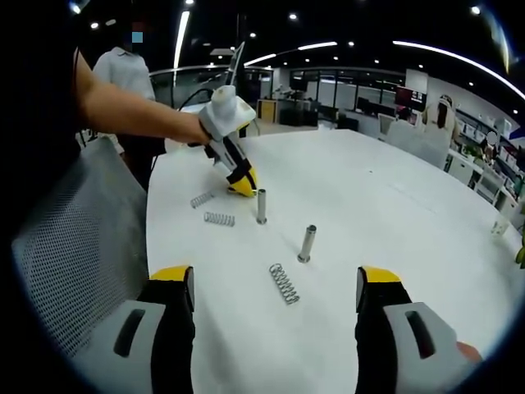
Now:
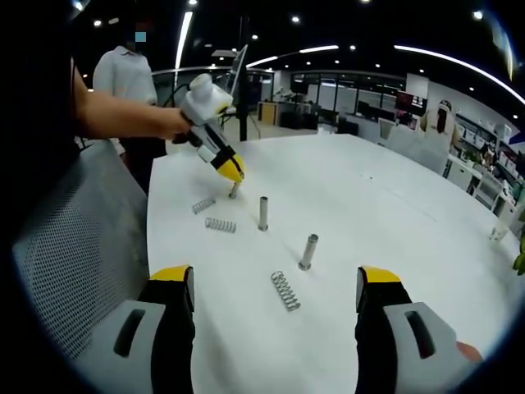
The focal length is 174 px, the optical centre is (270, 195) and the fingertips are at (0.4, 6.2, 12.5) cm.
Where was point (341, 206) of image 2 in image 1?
[341, 199]
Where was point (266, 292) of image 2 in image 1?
[264, 286]
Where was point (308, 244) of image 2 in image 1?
[307, 235]
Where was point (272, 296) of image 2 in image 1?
[271, 289]
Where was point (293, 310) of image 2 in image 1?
[292, 303]
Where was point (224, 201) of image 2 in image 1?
[223, 195]
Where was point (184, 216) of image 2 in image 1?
[183, 211]
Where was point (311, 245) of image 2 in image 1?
[309, 237]
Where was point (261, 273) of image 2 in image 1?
[259, 266]
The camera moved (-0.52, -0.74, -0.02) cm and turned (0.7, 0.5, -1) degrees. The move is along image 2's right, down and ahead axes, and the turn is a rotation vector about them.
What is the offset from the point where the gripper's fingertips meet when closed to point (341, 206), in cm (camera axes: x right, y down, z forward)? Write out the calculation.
In image 1: (341, 199)
Lens distortion: small
Without the rotation = (341, 199) rotated by (-0.7, -0.5, 1) degrees = (339, 202)
Shift in y = 202 - 206 = -4 px, too small to triangulate
Depth: about 34.3 cm
Right of the camera: about 15.0 cm
Down from the camera: about 2.4 cm
From the fingertips = (right, down, depth) - fingertips = (15.0, 2.4, 34.3) - (0.4, 6.2, 12.5) = (14.6, -3.8, 21.8) cm
Between the fingers? no
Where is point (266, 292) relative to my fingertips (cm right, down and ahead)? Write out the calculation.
In image 1: (264, 286)
Lens distortion: too large to triangulate
Depth: about 18.3 cm
Right of the camera: about -0.5 cm
Down from the camera: about 11.5 cm
From the fingertips = (right, down, depth) - fingertips = (-0.5, 11.5, 18.3) - (0.4, 6.2, 12.5) = (-0.9, 5.3, 5.8) cm
Between the fingers? no
